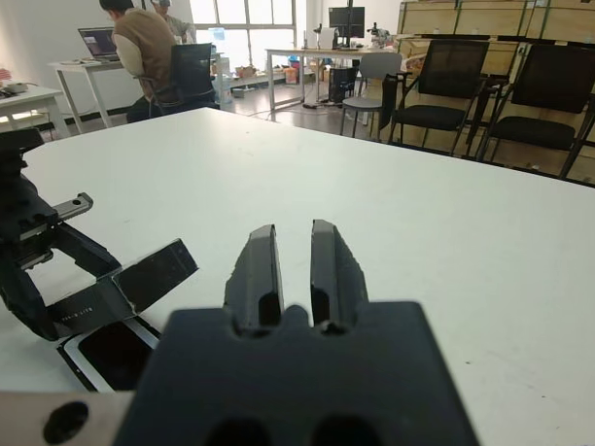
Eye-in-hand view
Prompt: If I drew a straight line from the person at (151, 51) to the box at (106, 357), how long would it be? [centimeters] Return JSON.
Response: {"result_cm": 210.8}

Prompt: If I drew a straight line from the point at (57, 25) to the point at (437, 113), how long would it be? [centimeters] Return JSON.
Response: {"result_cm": 354.9}

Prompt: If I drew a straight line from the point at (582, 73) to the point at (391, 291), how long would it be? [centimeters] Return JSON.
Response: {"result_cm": 228.2}

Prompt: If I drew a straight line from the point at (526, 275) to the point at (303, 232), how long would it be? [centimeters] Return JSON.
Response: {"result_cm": 22.5}

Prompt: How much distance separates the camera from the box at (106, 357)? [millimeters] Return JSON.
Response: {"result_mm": 181}

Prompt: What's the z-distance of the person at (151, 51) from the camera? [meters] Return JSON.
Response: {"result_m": 1.804}

